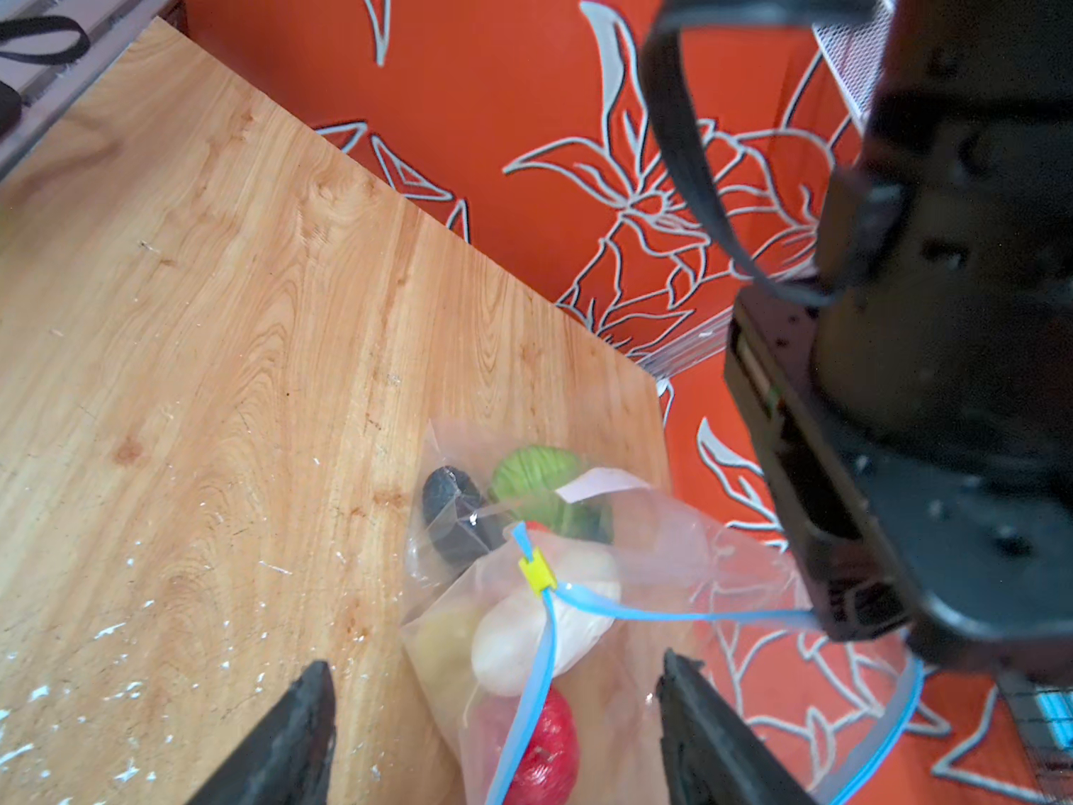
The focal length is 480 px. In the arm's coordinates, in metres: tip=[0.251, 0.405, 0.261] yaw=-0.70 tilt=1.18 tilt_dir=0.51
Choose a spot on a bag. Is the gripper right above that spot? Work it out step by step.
Bag: at (554, 763)
Where the gripper would land: (190, 721)
Gap right in the image ≈ 0.144 m
Gap up in the image ≈ -0.019 m
Image right, in the arm's axes = (cos(yaw), sin(yaw)) = (cos(-0.70), sin(-0.70)) = (0.765, -0.644)
Image up, in the arm's axes = (-sin(yaw), cos(yaw)) = (0.644, 0.765)
Move = gap right × image right + gap up × image up = 0.144 × (0.765, -0.644) + (-0.019) × (0.644, 0.765) = (0.098, -0.107) m
Goal = tip + move = (0.251, 0.405) + (0.098, -0.107) = (0.349, 0.298) m
Length of the move = √(0.098² + (-0.107)²) = 0.145 m
Lined up (within 0.02 m)? 0.145 ≥ 0.02, so no
